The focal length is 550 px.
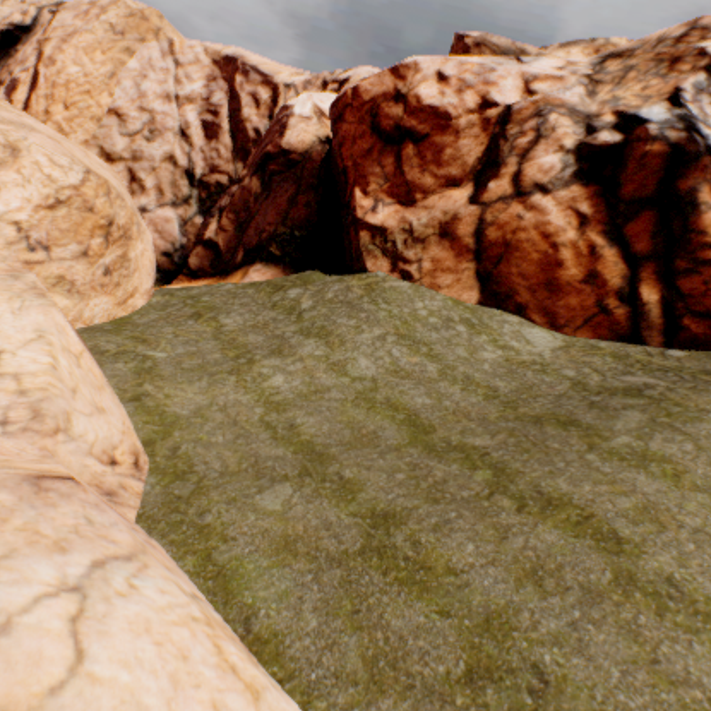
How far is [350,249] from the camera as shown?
2703cm

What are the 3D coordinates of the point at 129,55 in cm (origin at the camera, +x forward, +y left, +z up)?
(5386, 2307, 3072)

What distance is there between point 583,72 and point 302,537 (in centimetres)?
2481

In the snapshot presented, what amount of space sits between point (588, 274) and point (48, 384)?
18973mm

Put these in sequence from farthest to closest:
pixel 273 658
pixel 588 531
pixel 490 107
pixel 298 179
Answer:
pixel 298 179, pixel 490 107, pixel 588 531, pixel 273 658

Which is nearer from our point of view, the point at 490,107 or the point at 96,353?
the point at 96,353

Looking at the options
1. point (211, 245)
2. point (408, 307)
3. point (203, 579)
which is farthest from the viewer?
point (211, 245)

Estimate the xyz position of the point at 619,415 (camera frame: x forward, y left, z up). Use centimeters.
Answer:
(1507, -722, -158)

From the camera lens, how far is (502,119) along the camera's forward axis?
23624mm

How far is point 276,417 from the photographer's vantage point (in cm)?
1570

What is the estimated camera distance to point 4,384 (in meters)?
10.7

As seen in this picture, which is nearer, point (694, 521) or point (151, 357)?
point (694, 521)

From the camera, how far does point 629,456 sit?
1294cm

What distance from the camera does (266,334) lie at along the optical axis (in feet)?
69.0

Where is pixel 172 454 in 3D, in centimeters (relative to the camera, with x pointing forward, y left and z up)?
(1378, 449, -238)

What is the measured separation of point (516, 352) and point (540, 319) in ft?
9.91

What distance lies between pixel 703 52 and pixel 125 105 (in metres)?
50.2

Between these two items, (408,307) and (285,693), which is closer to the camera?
(285,693)

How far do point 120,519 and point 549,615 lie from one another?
679 cm

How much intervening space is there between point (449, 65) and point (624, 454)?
66.4 feet

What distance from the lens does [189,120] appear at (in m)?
51.2

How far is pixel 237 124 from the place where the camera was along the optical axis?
156 ft

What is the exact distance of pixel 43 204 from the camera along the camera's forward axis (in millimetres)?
19639
